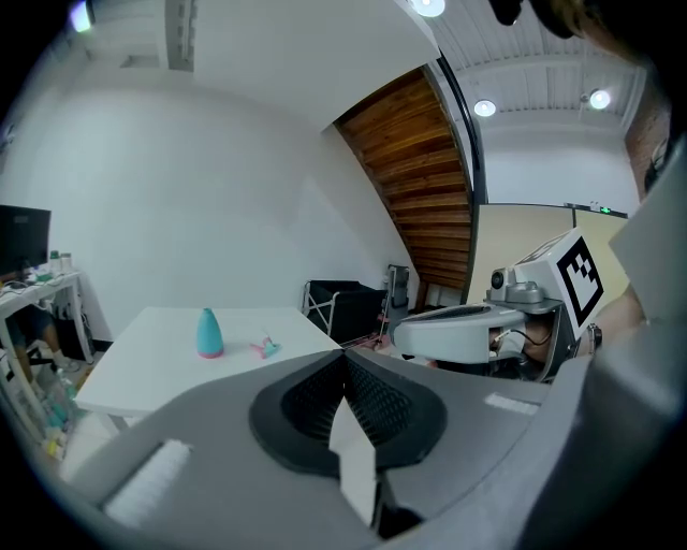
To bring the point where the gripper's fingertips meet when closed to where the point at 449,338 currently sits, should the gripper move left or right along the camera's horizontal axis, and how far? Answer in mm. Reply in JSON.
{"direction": "right", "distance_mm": 57}

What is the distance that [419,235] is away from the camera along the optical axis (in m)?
2.508

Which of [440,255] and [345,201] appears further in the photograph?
[440,255]

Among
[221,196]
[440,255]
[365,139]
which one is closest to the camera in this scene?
[221,196]

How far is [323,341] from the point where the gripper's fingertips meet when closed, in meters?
0.572

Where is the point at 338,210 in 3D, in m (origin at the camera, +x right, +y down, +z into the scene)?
(-0.066, -0.706, 1.839)

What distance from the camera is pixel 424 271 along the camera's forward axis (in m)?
3.100

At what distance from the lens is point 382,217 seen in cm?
234.2

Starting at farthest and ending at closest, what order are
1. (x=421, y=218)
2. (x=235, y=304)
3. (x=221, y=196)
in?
(x=421, y=218) > (x=235, y=304) > (x=221, y=196)

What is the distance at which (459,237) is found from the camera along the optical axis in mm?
1983

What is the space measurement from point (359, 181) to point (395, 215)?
2.809 feet

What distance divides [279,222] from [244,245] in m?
0.391

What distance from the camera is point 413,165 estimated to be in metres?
1.581

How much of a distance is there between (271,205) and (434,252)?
8.475ft

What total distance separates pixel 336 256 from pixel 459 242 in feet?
6.046

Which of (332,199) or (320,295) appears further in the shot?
(332,199)

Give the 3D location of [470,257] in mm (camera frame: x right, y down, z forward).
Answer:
(1376, -136, 1498)

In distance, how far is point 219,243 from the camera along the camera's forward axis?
1155 millimetres

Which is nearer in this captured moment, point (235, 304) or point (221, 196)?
point (221, 196)

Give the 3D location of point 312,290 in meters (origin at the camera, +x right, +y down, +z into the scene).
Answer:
(-0.318, 0.211, 1.611)

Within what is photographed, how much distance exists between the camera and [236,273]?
128.3cm

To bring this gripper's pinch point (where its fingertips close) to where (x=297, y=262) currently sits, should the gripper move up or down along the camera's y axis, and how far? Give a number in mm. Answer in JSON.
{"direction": "up", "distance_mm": 128}

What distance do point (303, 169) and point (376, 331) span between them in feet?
6.769

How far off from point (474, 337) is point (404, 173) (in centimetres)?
216.9

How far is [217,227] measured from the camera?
3.678 feet

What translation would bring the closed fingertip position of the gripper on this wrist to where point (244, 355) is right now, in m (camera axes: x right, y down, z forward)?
(-0.324, 0.216, 0.318)

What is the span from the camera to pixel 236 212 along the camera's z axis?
3.927 feet
